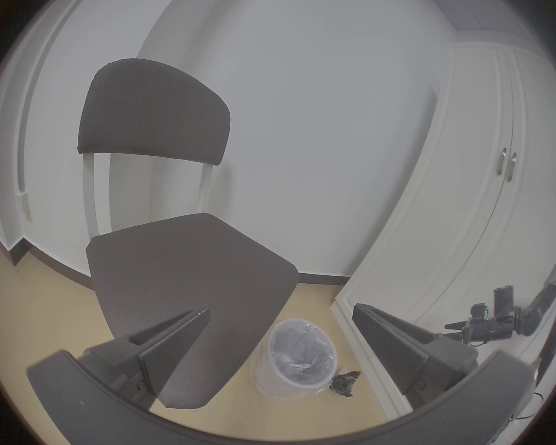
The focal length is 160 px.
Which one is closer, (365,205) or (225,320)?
(225,320)

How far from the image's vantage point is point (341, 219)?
865 mm

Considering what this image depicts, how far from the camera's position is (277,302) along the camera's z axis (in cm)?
27.5

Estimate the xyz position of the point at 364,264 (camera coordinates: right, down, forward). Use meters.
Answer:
(0.451, 0.215, 0.743)

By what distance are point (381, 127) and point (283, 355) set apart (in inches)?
44.19

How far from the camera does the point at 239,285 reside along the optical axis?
0.278 meters

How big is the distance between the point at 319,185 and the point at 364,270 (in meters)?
0.493

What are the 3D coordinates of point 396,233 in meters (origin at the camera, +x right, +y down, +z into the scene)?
(0.542, 0.046, 0.622)

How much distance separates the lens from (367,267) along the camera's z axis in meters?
0.720

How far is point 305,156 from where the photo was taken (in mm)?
666

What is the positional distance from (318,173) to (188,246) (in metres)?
0.619

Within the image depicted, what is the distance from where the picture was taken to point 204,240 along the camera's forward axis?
1.178ft

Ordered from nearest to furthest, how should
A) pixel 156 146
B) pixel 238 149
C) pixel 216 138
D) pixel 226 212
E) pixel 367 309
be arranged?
pixel 367 309
pixel 156 146
pixel 216 138
pixel 238 149
pixel 226 212

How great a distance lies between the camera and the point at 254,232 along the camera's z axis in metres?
0.784

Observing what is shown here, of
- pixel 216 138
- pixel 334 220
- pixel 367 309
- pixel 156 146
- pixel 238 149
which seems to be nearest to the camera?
pixel 367 309

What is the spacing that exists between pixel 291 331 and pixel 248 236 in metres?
0.478

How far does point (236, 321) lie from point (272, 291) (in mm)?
102

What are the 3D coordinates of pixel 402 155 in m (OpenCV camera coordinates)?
(0.735, -0.403, 0.753)

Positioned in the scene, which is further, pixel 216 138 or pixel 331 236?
pixel 331 236

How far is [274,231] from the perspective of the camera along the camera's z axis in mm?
806

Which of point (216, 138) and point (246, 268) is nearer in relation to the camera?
point (246, 268)

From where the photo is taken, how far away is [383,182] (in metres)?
0.814

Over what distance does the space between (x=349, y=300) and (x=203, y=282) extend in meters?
0.804
